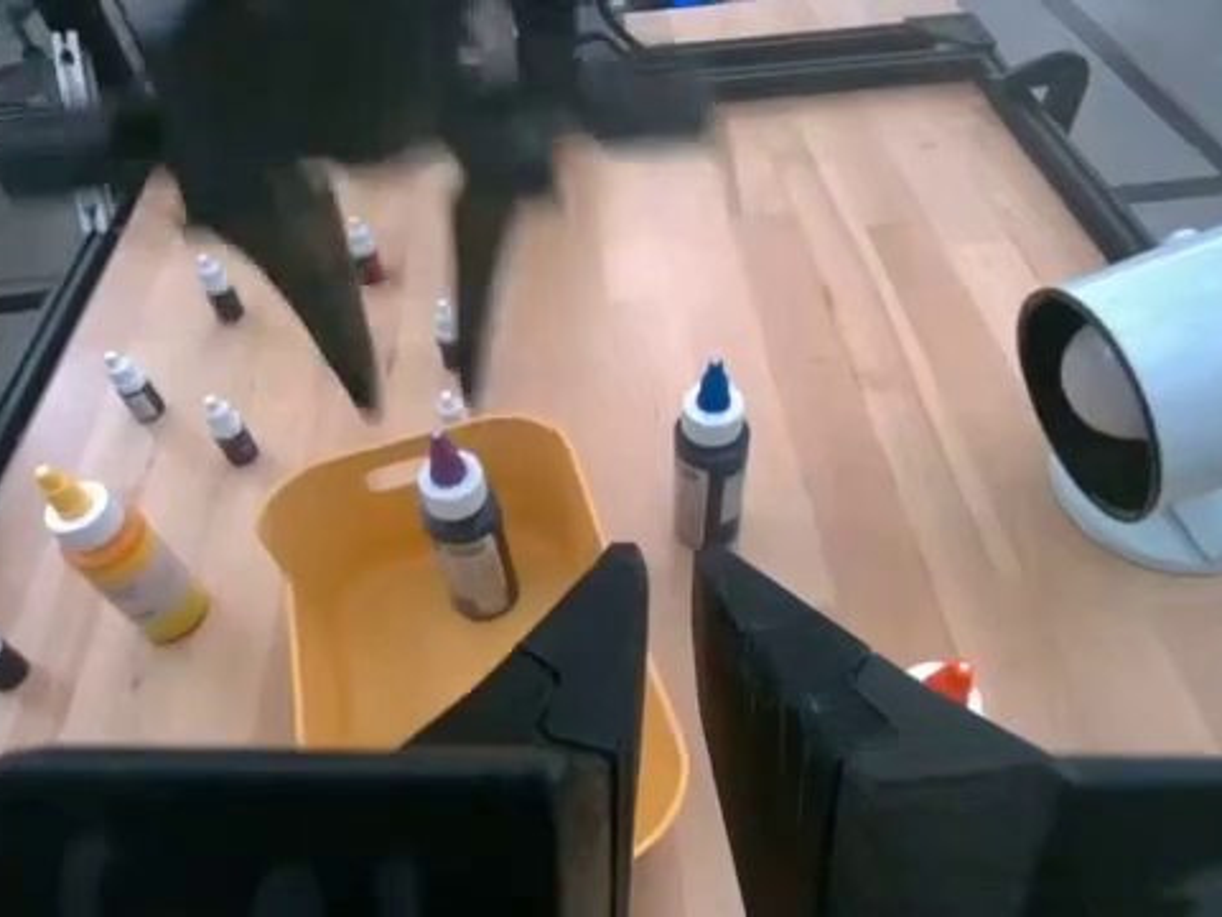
- If the blue-topped bottle at (x=709, y=431) got shoved toward the purple-topped bottle at (x=459, y=510), would it move to the right from the camera's view?
a) yes
b) no
- b)
- If my eyes are on the purple-topped bottle at (x=459, y=510) and I'm where the camera is, should I glance right or left to spot the blue-topped bottle at (x=709, y=431)?
a) right
b) left
- a)
